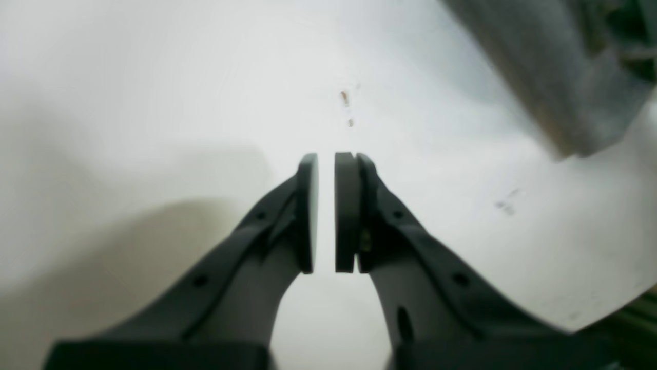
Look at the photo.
Given 40 centimetres, is the spot at (19, 291) nearer the camera than that? Answer yes or no.

Yes.

depth from camera for the spot at (26, 87)
In cm, please. Roughly is fine. Spell it out.

Seventeen centimetres.

how far between the spot at (374, 51) and the spot at (620, 114)
In cm, please. Roughly is fine. Spell it out.

Sixteen centimetres.

